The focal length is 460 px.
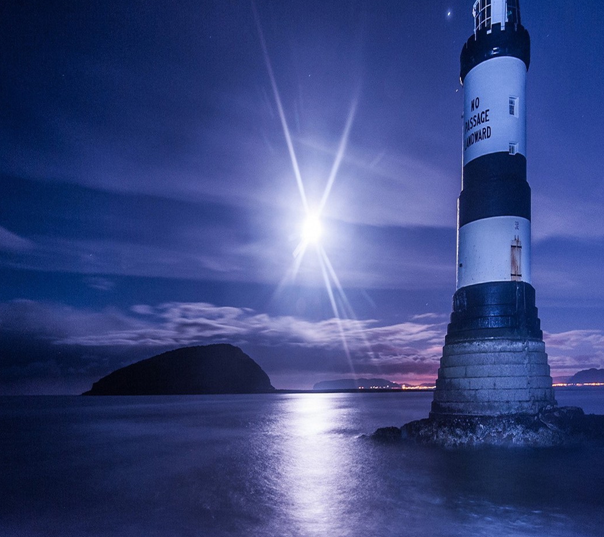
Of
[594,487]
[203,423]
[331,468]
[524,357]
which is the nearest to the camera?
[594,487]

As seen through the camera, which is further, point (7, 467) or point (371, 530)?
point (7, 467)

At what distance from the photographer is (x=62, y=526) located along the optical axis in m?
11.4

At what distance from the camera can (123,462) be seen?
2304cm

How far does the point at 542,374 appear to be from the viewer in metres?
16.8

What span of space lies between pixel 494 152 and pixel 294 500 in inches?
590

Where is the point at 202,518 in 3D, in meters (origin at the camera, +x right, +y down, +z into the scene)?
(-2.47, 6.40, 11.89)

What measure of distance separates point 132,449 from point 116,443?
432cm

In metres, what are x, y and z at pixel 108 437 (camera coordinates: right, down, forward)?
(-14.32, 12.89, 36.48)

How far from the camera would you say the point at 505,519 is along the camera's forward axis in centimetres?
1010

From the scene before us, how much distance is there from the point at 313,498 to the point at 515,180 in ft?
45.9

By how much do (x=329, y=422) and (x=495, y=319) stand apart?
36.2 meters

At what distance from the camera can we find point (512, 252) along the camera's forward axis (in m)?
17.3

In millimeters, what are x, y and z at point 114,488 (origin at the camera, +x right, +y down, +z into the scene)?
(-6285, 7571, 16392)

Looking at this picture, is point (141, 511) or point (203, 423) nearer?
point (141, 511)

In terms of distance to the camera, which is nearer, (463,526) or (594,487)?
(463,526)

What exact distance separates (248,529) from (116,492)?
675 centimetres

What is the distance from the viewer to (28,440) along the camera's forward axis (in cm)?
3510

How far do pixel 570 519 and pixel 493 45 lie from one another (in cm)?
1771

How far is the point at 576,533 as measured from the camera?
29.0 ft

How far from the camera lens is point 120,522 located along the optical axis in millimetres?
11781

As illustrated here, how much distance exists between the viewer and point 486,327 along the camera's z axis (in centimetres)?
1711

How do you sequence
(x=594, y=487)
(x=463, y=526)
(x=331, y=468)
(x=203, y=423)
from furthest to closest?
(x=203, y=423) > (x=331, y=468) > (x=594, y=487) > (x=463, y=526)
